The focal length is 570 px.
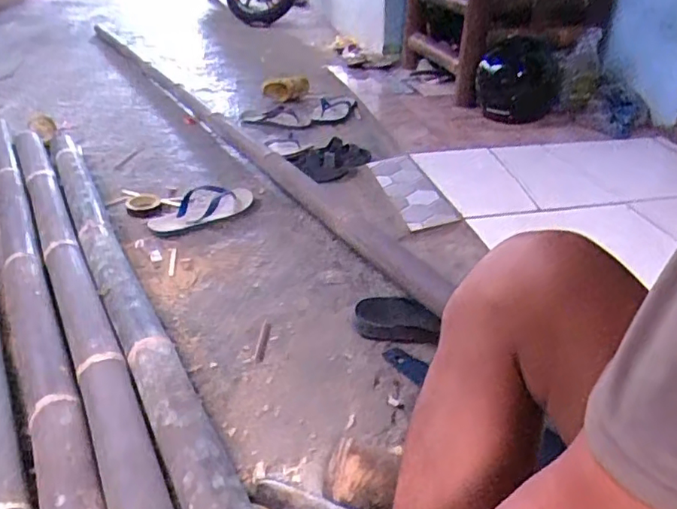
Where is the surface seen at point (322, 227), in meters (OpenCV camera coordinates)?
(-0.037, -0.063, 1.306)

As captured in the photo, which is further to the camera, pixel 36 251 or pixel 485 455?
pixel 36 251

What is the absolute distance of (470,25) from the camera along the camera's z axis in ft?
6.394

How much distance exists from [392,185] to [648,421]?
1215 millimetres

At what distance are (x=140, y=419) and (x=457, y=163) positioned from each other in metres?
1.078

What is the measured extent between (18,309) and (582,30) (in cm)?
179.6

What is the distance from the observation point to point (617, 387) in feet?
0.957

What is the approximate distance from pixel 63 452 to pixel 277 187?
87.8cm

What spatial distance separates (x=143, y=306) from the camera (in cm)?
94.6

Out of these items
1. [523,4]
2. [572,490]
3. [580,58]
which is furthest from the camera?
[523,4]

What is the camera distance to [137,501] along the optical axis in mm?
648

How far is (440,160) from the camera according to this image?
1.535 metres

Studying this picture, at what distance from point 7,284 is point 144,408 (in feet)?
1.493

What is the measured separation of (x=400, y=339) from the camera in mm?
982

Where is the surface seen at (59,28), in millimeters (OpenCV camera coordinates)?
(-1171, -947, 2379)

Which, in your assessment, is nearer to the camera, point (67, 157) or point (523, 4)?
point (67, 157)

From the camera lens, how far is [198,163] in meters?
1.607

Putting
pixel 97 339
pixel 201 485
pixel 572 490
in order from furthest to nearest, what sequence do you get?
pixel 97 339 → pixel 201 485 → pixel 572 490

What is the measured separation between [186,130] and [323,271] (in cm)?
84.1

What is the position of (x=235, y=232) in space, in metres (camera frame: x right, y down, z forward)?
(-0.235, -0.051, 1.300)

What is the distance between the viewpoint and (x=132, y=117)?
5.944 ft

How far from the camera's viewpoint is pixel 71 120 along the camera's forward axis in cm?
177.5

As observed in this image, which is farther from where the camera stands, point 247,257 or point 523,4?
point 523,4
